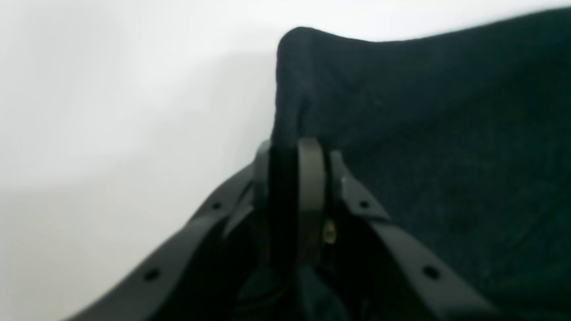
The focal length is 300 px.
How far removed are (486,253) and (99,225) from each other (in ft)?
0.734

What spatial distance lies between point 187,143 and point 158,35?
6.9 cm

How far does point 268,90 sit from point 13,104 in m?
0.174

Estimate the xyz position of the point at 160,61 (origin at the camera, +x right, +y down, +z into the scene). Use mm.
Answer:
(-76, -60, 184)

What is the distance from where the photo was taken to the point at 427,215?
5.62 inches

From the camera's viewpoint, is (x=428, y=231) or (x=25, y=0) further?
(x=25, y=0)

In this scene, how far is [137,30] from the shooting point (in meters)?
0.188

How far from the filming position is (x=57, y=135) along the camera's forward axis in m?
0.194

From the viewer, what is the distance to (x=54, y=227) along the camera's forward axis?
19.4cm

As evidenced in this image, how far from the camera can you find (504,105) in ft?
0.489

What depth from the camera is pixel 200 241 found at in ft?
0.234

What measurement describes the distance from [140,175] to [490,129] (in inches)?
7.82

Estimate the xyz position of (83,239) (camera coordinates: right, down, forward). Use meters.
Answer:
(-0.130, 0.051, 0.190)

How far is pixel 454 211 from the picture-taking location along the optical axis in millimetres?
143

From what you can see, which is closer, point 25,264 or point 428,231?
point 428,231

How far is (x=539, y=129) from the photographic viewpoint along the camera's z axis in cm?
14.7

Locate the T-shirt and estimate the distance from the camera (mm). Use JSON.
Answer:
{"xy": [484, 141], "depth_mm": 148}
